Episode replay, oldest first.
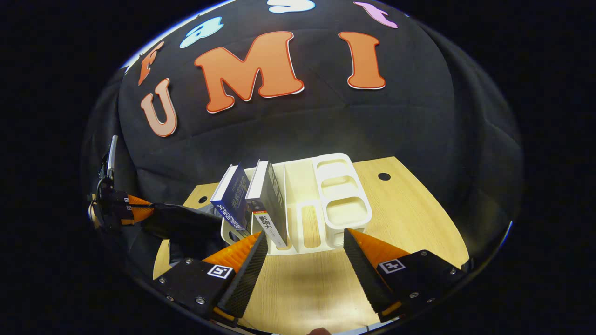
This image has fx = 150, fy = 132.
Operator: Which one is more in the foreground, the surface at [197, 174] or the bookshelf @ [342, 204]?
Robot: The bookshelf @ [342, 204]
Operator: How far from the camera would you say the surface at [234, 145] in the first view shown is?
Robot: Approximately 575 mm
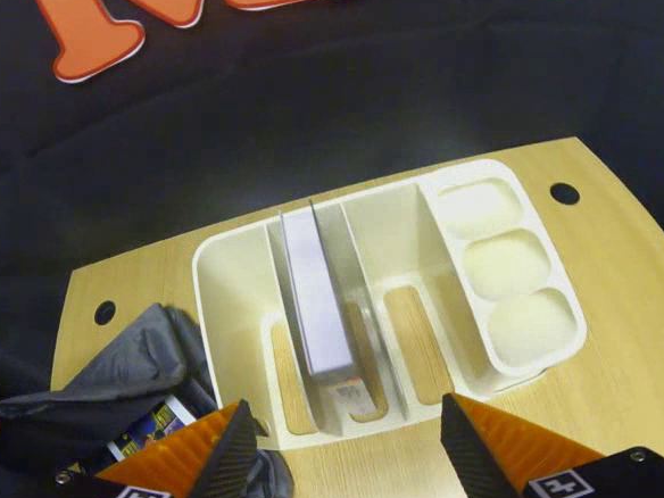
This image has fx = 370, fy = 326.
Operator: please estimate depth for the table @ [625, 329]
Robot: Approximately 388 mm
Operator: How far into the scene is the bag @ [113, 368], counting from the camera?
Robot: Approximately 471 mm
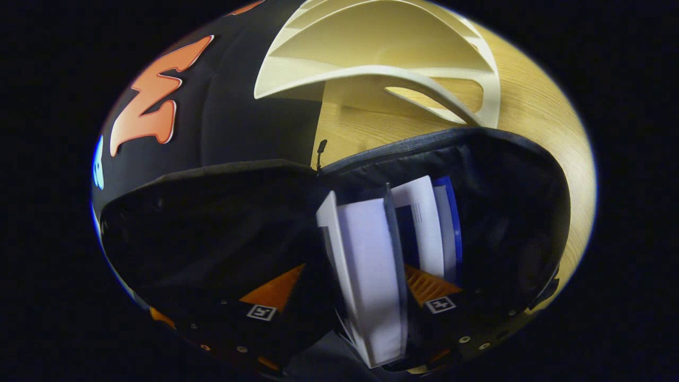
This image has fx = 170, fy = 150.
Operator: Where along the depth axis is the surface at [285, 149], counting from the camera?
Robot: Approximately 425 mm
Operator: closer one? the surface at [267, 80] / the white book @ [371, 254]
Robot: The white book @ [371, 254]
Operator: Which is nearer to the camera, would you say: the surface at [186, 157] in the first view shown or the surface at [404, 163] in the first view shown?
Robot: The surface at [186, 157] in the first view shown
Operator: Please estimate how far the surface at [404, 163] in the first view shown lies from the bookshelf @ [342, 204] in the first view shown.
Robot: Approximately 617 mm
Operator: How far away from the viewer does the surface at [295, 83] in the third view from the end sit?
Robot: Approximately 398 mm
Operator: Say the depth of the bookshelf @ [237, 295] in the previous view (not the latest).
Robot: Approximately 451 mm
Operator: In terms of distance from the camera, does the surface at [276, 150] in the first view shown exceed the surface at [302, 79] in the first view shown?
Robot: Yes
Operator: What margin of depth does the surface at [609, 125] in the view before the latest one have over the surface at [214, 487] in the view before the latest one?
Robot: Approximately 484 mm
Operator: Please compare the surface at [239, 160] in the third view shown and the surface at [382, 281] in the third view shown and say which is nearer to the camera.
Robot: The surface at [382, 281] in the third view shown
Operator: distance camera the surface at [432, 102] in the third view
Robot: Approximately 152 mm
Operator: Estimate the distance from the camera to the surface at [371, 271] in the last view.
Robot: Approximately 82 mm
